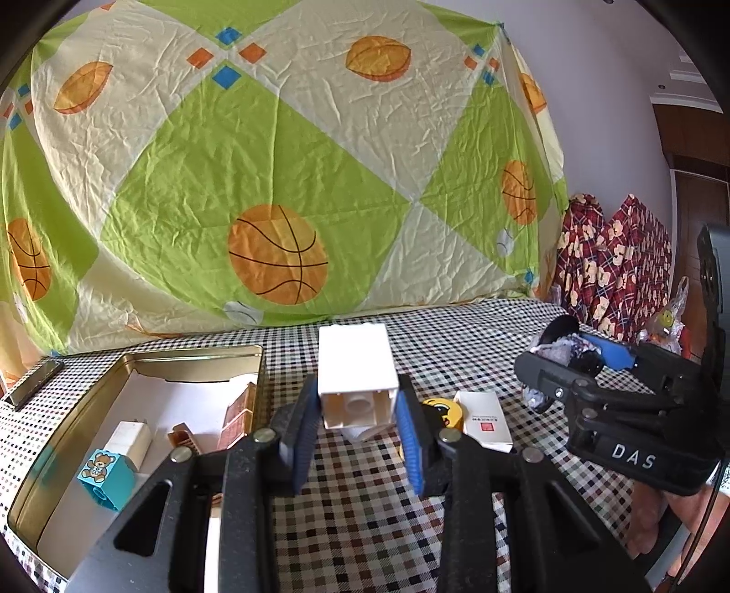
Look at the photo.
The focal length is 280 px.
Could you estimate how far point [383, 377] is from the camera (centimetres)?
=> approx. 10.7 centimetres
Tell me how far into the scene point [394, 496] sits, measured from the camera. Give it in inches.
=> approx. 6.6 inches
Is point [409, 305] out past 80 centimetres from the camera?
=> no
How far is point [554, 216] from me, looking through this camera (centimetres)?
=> approx. 64.0 centimetres
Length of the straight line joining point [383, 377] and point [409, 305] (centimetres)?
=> approx. 43.4 centimetres
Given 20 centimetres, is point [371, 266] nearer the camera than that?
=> no
